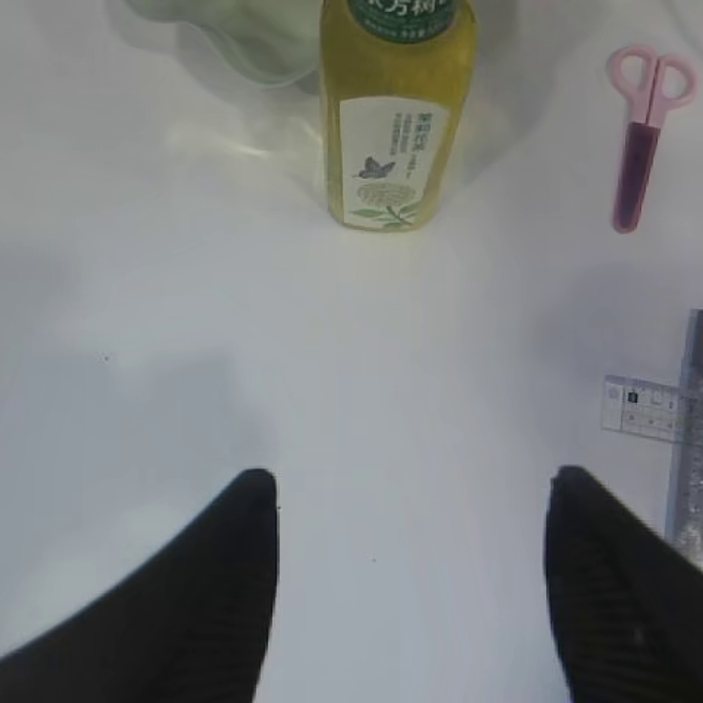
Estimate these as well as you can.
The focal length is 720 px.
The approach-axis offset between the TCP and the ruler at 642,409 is 239mm.
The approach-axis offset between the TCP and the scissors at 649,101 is 356mm.
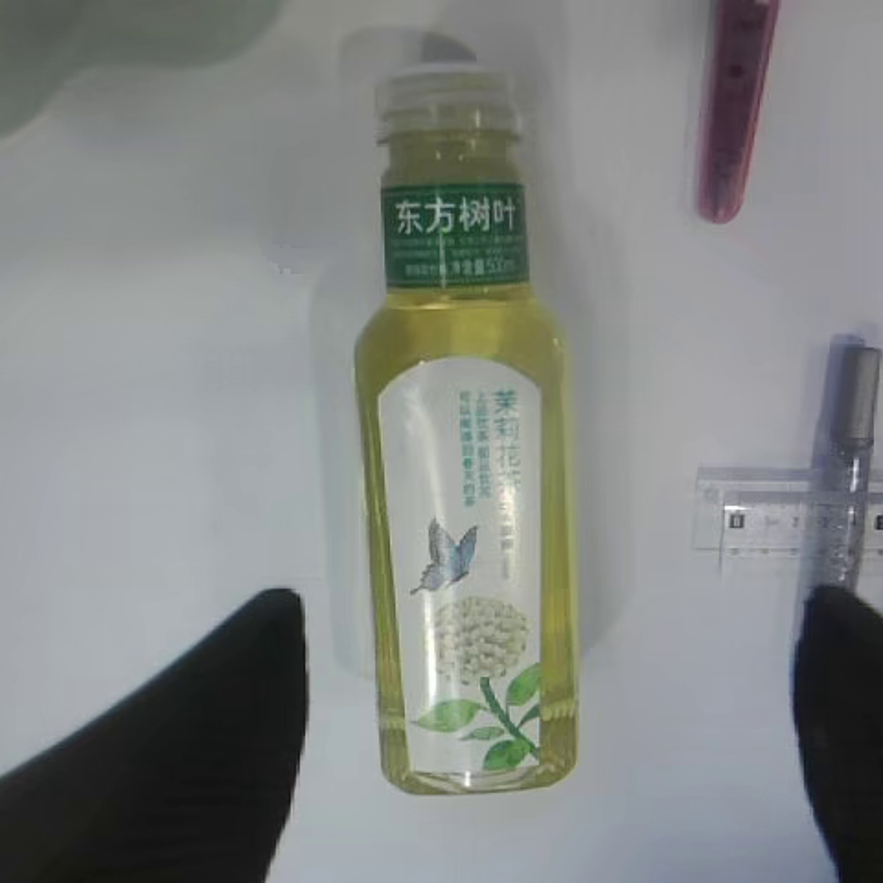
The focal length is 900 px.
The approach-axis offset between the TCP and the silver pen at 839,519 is 175mm.
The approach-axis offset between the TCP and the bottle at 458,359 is 125mm.
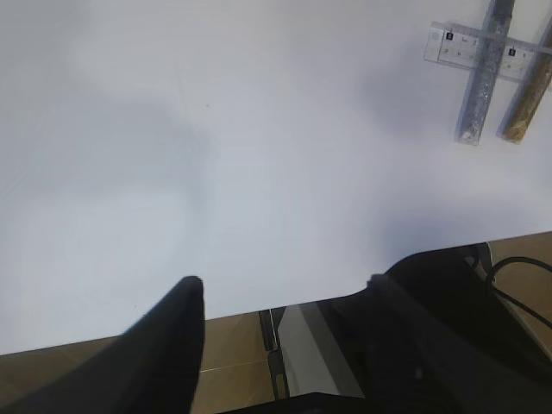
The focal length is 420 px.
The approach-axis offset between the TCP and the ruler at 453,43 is 247mm.
